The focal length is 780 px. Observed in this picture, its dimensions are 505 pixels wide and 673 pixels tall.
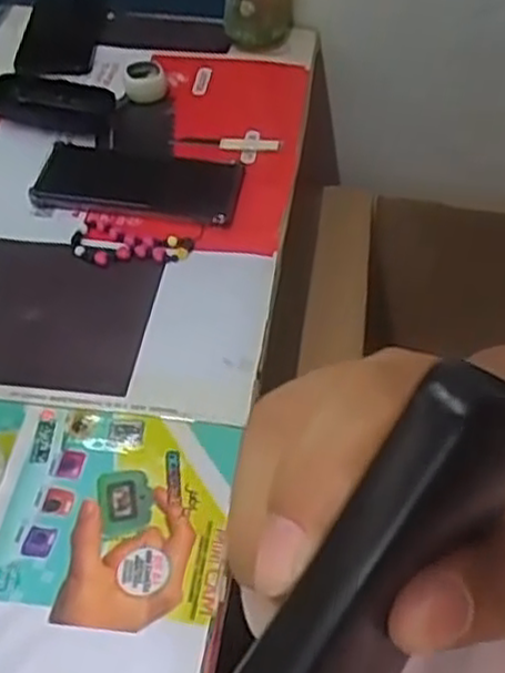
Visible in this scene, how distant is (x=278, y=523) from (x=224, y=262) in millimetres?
477

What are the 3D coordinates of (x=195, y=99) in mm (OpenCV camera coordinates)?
(-52, -221, 741)

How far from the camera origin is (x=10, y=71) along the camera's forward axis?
730 mm

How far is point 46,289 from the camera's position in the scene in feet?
2.024

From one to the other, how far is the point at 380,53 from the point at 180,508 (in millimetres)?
561

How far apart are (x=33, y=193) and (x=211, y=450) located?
284 mm

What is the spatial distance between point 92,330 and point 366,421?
1.550 ft

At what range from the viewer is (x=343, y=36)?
0.793m

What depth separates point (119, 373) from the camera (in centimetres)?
58.4

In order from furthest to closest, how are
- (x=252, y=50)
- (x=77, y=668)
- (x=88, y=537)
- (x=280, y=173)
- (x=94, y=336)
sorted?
(x=252, y=50) → (x=280, y=173) → (x=94, y=336) → (x=88, y=537) → (x=77, y=668)

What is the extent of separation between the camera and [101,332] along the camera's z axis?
59.3 cm

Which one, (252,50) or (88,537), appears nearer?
(88,537)

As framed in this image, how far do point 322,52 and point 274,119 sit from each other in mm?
187

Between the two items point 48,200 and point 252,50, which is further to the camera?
point 252,50

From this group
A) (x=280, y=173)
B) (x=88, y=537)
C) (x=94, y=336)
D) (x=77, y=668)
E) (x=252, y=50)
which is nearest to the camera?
(x=77, y=668)

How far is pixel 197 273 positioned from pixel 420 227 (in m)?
0.345

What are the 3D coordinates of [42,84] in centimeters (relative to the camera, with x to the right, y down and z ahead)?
(-18.9, -22.8, 72.5)

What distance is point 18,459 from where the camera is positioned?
1.635 ft

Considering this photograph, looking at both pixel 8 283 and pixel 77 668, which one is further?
pixel 8 283

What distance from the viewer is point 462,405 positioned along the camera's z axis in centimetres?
13.1

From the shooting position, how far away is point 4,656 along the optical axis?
1.369ft

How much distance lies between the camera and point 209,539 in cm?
45.8

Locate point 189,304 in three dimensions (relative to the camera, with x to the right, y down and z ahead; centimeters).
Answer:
(-4.8, -2.4, 59.6)
